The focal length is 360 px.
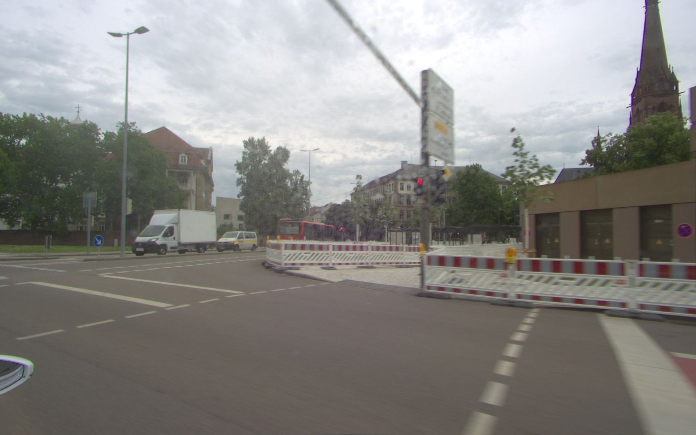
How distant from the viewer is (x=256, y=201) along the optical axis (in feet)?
253

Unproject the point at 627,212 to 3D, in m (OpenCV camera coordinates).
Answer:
(13.54, -0.54, 17.27)

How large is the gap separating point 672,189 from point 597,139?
2352 inches

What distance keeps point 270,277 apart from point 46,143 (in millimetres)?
57691

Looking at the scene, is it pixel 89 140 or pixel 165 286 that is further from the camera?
pixel 89 140

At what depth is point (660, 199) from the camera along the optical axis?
52.3ft

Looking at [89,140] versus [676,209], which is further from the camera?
[89,140]

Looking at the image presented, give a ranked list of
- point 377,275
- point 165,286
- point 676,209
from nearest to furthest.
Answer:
point 165,286
point 377,275
point 676,209

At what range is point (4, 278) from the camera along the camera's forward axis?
11.4 meters

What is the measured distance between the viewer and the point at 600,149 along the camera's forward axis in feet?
214

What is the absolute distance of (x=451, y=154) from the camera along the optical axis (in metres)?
11.1

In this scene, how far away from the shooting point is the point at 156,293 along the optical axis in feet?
28.5

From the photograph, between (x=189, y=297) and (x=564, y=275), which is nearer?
(x=564, y=275)

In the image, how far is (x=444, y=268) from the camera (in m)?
9.01

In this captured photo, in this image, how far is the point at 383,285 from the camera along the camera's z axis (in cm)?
1116

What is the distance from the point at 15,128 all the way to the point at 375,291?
2542 inches

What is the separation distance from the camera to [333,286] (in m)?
11.0

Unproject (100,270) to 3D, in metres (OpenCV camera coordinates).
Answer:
(-9.55, 1.73, 13.70)

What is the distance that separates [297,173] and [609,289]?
2728 inches

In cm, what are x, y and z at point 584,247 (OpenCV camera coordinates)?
(1299, 123, 1958)

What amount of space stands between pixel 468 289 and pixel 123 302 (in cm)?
881

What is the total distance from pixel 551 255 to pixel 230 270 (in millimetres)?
18492

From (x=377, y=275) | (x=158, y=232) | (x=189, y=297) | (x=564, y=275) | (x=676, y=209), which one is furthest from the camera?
(x=158, y=232)
